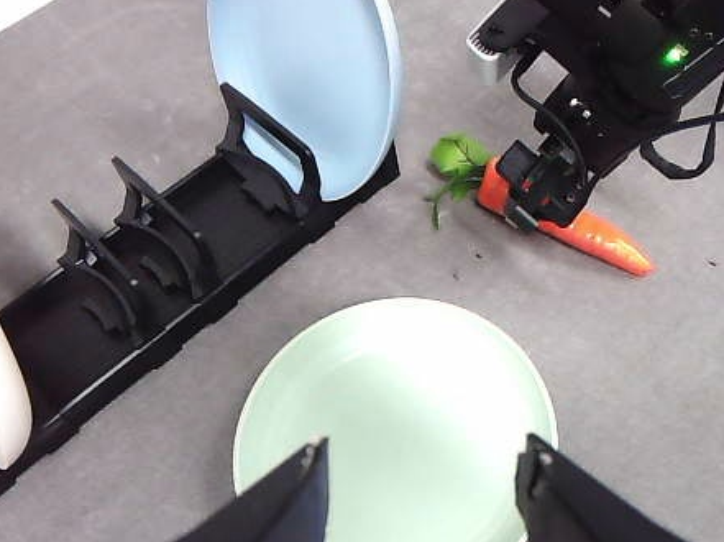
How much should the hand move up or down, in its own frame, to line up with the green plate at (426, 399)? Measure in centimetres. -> 15.7 cm down
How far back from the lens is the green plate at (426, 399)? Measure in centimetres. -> 49.3 cm
